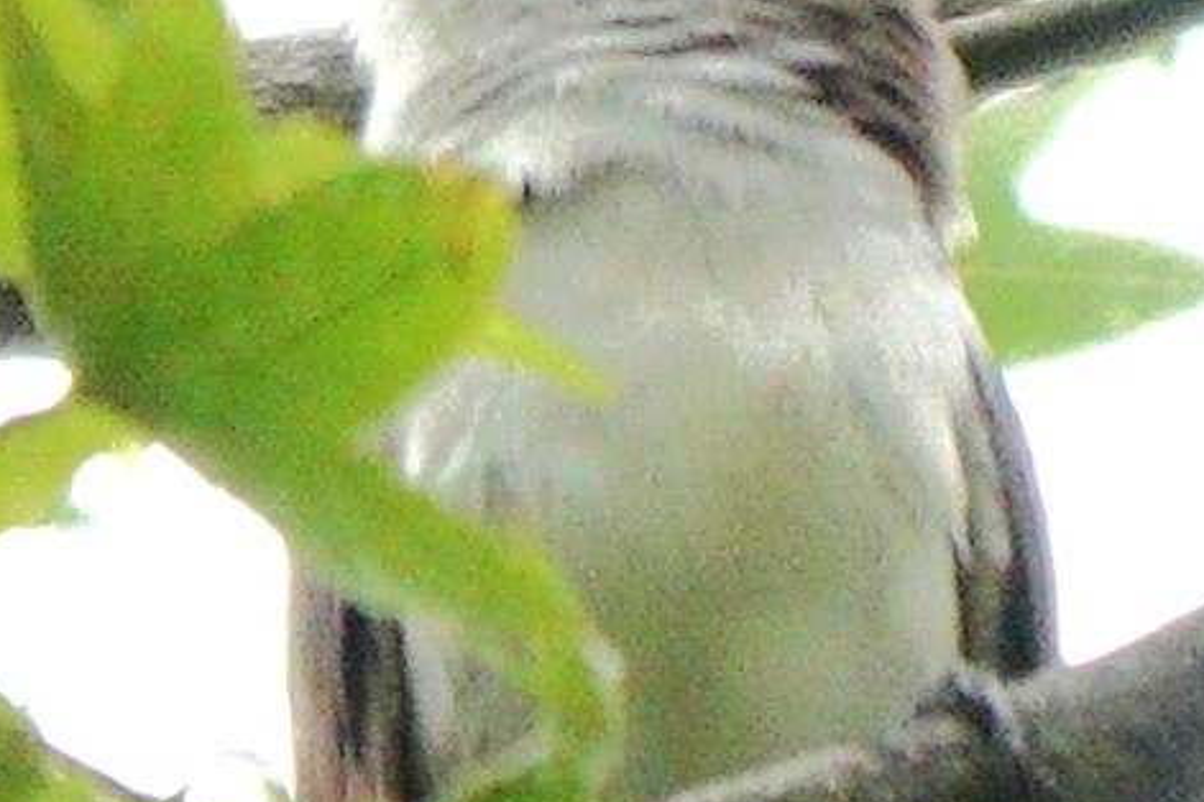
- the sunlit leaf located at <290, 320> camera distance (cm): 48.4
